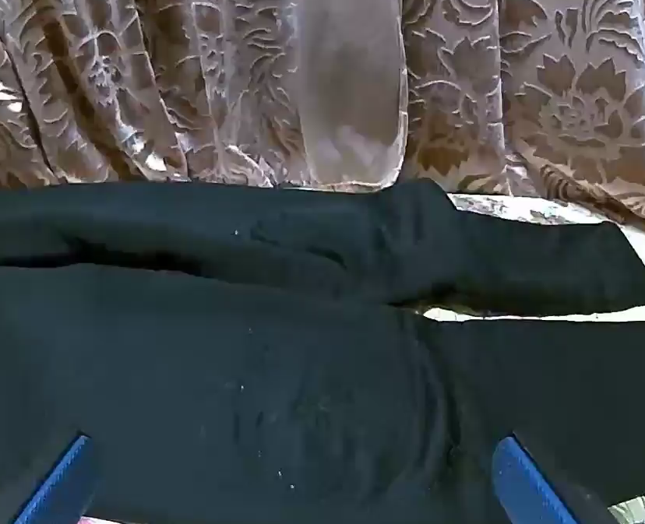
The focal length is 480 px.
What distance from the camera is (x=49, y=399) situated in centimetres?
24.6

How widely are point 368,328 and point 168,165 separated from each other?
1.177ft

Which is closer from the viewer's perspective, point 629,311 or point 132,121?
point 629,311

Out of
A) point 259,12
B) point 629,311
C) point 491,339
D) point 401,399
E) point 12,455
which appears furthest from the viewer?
point 259,12

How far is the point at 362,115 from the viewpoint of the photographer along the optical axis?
0.500 metres

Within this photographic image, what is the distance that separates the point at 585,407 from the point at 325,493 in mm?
197

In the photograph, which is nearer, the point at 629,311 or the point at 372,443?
the point at 372,443

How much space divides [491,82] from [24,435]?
0.551 meters

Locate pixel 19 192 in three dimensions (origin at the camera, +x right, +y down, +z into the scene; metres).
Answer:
(-0.330, -0.080, 0.446)

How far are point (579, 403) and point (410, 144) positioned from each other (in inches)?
14.70

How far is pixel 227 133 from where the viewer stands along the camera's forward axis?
1.714 feet

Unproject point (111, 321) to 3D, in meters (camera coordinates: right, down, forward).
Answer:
(-0.145, 0.040, 0.306)

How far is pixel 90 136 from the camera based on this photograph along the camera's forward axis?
1.722 ft

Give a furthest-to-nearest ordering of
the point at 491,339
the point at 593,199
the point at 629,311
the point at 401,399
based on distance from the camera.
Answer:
the point at 593,199
the point at 629,311
the point at 491,339
the point at 401,399

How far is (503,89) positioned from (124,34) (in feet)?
1.470

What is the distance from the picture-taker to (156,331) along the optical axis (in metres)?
0.306

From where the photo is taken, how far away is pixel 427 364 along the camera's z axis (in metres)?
0.310

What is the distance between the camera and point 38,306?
30.7cm

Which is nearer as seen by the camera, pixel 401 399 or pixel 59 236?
pixel 401 399

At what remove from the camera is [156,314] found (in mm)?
319

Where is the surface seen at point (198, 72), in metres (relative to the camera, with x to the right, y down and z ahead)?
(-0.136, -0.213, 0.494)

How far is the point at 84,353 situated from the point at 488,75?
488mm

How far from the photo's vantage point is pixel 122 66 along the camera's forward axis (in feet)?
1.526
